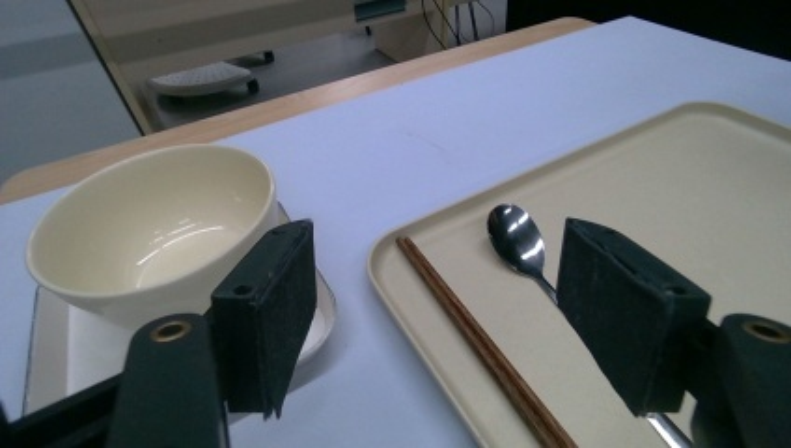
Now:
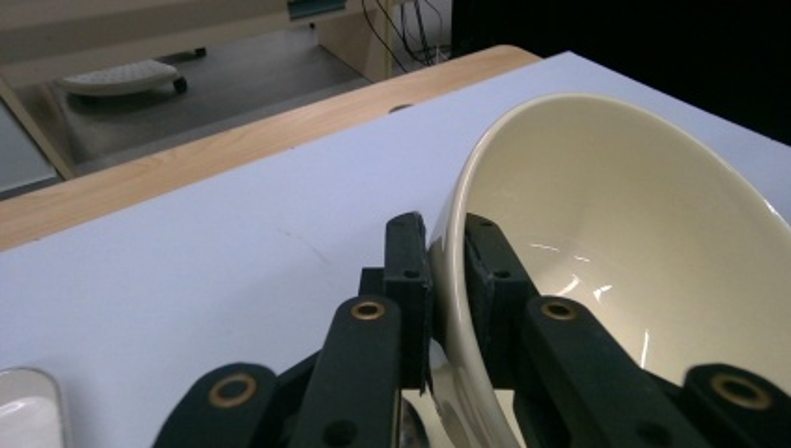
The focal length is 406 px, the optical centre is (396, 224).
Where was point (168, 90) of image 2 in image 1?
[243, 91]
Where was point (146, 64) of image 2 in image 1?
[225, 67]
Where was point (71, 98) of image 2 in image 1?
[161, 98]
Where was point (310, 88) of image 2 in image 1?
hidden
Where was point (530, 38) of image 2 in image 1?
hidden
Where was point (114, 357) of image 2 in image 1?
[299, 199]
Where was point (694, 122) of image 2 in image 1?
[752, 61]
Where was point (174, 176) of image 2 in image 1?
[306, 108]
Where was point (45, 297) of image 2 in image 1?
hidden
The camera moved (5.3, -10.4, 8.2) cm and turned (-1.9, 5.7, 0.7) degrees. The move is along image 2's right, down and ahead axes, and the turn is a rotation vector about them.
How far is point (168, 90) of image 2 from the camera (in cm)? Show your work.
Same point in image 1: (243, 91)
Lens distortion: small
With the camera's turn undone = (243, 91) rotated by (1.9, -5.7, -0.7) degrees = (191, 72)
Shift in x = 191 − 168 = 23 px
Pixels from centre = 191 − 396 = -205 px
Depth = (focal length × move right − pixels from centre × move ahead) ÷ shift = (406 × 5.3 − (-205) × 8.2) ÷ 23 = (2151.8 − (-1681)) ÷ 23 = 3832.8 ÷ 23 = 166.6 cm
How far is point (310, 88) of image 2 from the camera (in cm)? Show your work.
Same point in image 1: hidden, so can't triangulate
Depth by eye ≈ 167.6 cm
